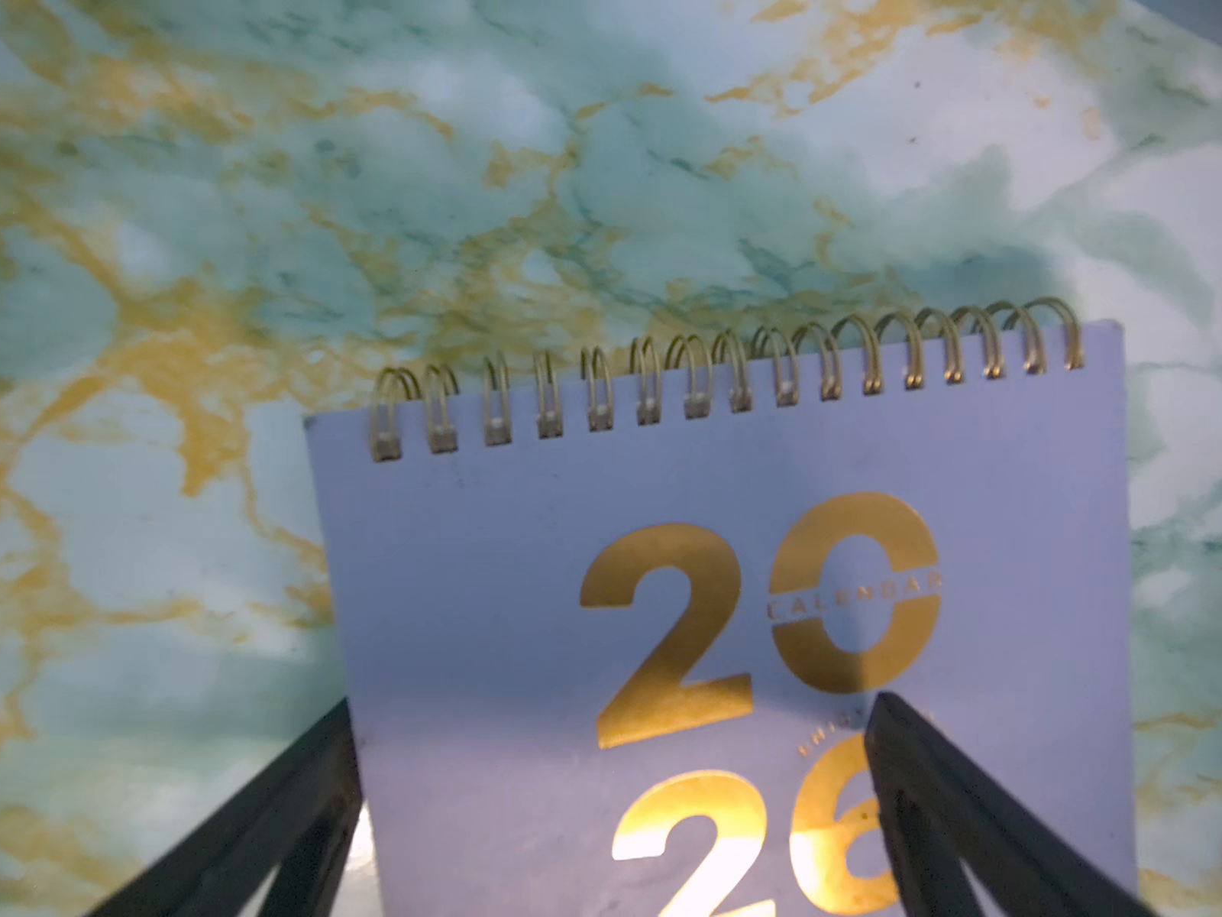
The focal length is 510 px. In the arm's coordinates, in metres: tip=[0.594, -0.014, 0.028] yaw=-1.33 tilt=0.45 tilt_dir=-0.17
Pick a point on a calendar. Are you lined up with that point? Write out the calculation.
Calendar: at (728, 571)
Where the gripper would land: (611, 717)
Gap right in the picture: about 0.022 m
Gap up in the picture: about 0.024 m
Picture right, in the arm's axes = (cos(yaw), sin(yaw)) = (cos(-1.33), sin(-1.33)) = (0.238, -0.971)
Picture up, in the arm's axes = (-sin(yaw), cos(yaw)) = (0.971, 0.238)
Move = gap right * picture right + gap up * picture up = 0.022 * (0.238, -0.971) + 0.024 * (0.971, 0.238) = (0.029, -0.016) m
New position = tip + move = (0.594, -0.014) + (0.029, -0.016) = (0.623, -0.030) m
Length of the move = sqrt(0.029^2 + (-0.016)^2) = 0.033 m
Lined up (within 0.02 m)? 0.033 >= 0.02, so no
